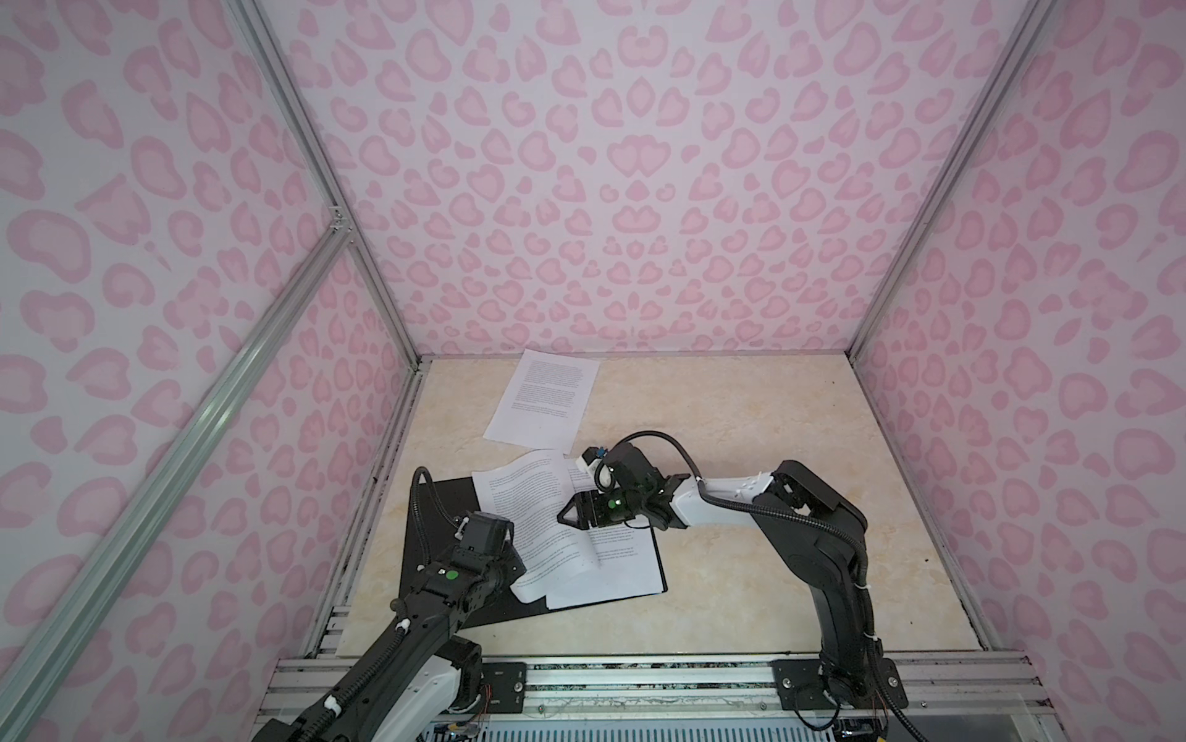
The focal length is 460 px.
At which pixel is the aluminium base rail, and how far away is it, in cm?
(558, 687), 76.3 cm
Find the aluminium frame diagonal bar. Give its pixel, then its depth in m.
(146, 514), 0.525 m
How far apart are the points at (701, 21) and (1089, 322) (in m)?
0.74
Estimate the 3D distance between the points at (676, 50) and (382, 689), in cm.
98.3
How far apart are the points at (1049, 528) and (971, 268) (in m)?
0.48
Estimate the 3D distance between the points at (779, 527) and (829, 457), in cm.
60.2
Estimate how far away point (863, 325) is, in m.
1.20
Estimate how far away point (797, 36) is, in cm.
75.5
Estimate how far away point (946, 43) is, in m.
0.75
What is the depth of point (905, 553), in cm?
89.4
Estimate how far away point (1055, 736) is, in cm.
71.2
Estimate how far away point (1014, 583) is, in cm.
80.2
